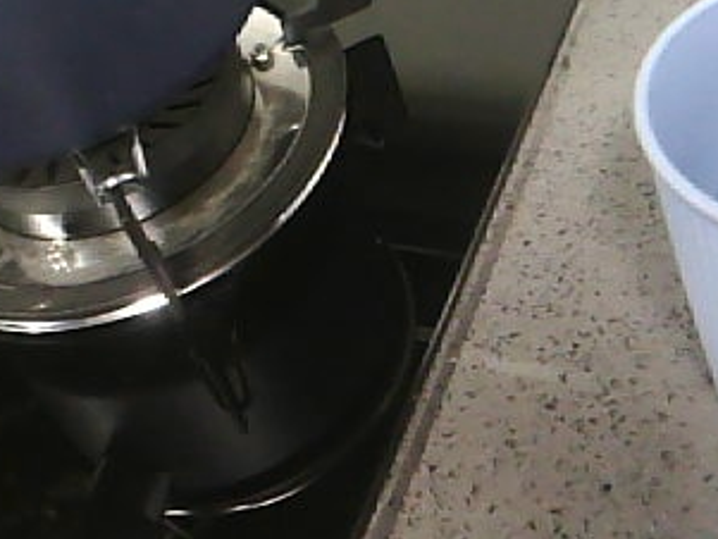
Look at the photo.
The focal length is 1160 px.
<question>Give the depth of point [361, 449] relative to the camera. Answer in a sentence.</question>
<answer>From the look of it, point [361, 449] is 331 mm from the camera.</answer>
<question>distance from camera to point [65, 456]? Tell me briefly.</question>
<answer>Point [65, 456] appears at a camera distance of 355 mm.</answer>
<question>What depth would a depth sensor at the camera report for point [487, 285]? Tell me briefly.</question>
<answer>The camera sees point [487, 285] at a depth of 362 mm.</answer>
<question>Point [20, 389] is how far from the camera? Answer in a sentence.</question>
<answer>The estimated depth of point [20, 389] from the camera is 375 mm.</answer>
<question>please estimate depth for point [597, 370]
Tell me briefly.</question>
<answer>The camera sees point [597, 370] at a depth of 334 mm.</answer>
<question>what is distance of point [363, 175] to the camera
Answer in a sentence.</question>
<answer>From where the picture was taken, point [363, 175] is about 396 mm away.</answer>
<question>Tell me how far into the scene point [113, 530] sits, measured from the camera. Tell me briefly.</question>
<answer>In camera coordinates, point [113, 530] has a depth of 335 mm.</answer>
